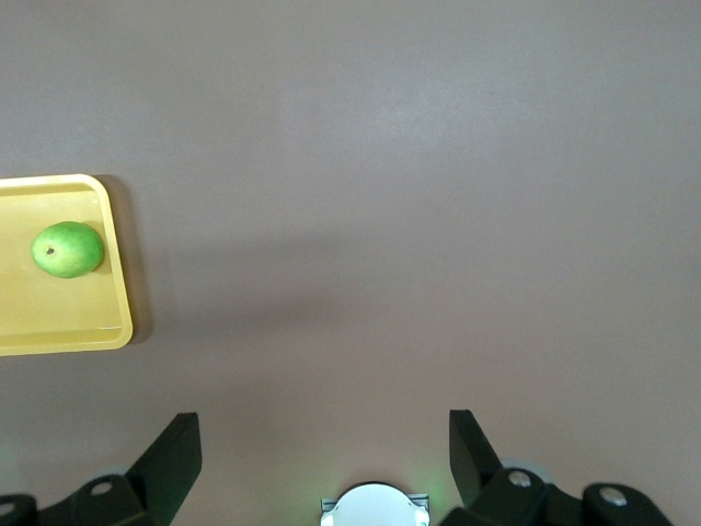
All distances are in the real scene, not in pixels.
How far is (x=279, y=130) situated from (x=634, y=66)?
495 millimetres

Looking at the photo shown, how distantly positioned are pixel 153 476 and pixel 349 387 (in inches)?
23.30

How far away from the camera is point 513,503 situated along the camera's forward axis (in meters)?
0.095

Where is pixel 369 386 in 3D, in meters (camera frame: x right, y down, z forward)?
(0.027, 0.197, 0.686)

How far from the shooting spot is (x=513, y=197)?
0.615 m

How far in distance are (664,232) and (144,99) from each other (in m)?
0.779

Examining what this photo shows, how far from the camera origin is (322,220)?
62.7 cm

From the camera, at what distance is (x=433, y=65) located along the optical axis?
1.891ft

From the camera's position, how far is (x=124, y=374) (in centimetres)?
68.9

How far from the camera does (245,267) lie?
0.645 m

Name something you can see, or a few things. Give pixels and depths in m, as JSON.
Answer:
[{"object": "tray", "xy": [65, 329], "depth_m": 0.670}, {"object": "apple", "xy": [67, 251], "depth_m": 0.577}]

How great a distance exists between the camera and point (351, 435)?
0.707 metres

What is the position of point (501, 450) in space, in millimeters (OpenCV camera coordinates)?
(249, 314, 709)

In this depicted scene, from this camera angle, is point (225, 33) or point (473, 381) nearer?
point (225, 33)

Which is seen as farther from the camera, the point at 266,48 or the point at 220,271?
the point at 220,271

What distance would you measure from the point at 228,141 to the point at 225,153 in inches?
0.70

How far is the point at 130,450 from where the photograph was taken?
0.722 meters
